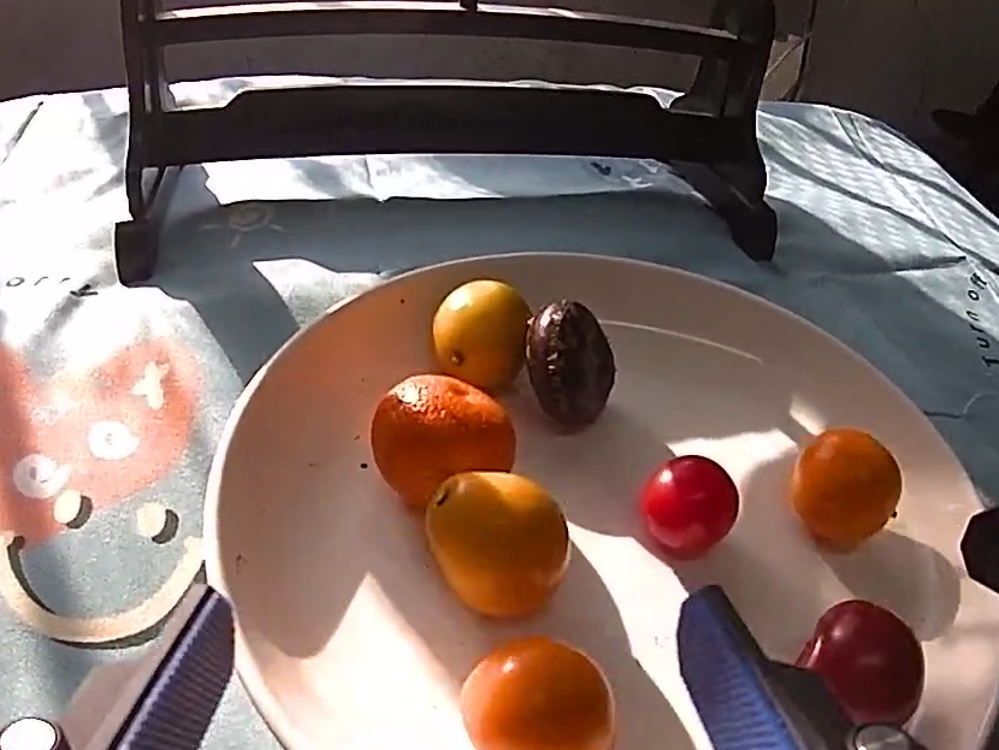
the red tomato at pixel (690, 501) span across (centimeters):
3.0
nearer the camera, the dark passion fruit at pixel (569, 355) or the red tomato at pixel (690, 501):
red tomato
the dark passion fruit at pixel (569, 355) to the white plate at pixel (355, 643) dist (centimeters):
11.8
